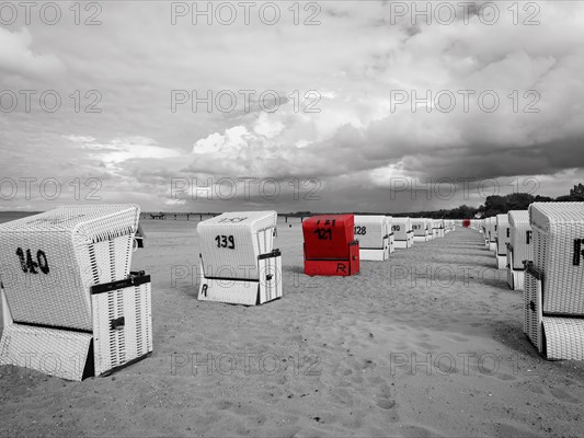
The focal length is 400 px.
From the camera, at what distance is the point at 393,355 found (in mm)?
5362

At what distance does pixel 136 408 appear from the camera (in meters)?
3.96

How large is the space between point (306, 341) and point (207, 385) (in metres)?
1.96

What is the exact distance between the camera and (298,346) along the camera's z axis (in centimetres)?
578

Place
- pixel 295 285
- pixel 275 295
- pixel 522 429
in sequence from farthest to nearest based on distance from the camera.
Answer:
pixel 295 285
pixel 275 295
pixel 522 429

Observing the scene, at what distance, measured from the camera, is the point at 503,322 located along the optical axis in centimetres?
688

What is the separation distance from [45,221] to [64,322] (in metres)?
1.25

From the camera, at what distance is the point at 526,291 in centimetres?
591

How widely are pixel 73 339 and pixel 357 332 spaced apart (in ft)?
13.3

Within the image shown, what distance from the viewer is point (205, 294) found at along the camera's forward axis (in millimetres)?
8774

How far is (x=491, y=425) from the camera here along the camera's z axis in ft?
12.0

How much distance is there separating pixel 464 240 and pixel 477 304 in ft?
86.1

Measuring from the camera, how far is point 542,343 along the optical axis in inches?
204

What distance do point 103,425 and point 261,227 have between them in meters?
5.30

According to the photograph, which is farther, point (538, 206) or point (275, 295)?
point (275, 295)

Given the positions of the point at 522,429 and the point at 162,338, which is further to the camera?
the point at 162,338

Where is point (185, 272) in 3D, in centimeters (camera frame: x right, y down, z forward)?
(-371, 186, 1386)

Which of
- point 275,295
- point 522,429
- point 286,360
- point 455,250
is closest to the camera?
point 522,429

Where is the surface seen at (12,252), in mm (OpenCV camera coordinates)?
(-3426, 412, 4794)

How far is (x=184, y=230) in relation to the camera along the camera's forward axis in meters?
54.6

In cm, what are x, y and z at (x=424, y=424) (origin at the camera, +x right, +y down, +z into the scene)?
(120, 187, 368)

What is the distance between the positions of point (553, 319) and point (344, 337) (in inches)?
108

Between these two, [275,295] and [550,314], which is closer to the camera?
[550,314]
